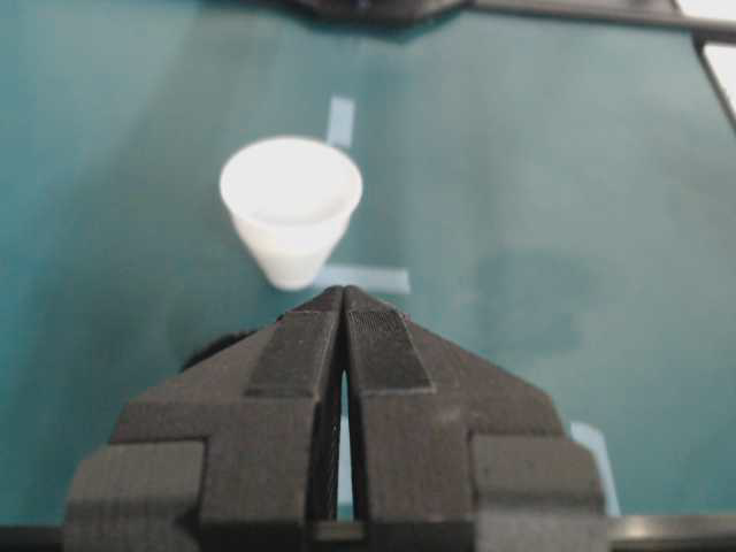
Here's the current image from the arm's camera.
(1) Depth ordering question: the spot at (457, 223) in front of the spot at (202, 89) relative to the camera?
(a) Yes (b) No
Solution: a
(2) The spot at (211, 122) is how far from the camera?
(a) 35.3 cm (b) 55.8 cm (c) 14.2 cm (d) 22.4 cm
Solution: b
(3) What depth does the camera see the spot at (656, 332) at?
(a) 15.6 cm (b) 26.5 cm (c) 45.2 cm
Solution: c
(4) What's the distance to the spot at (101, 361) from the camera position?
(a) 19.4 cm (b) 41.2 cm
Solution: b
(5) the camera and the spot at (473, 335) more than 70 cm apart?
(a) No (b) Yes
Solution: a
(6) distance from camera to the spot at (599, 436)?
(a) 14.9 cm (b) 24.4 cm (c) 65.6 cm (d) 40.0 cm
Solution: d
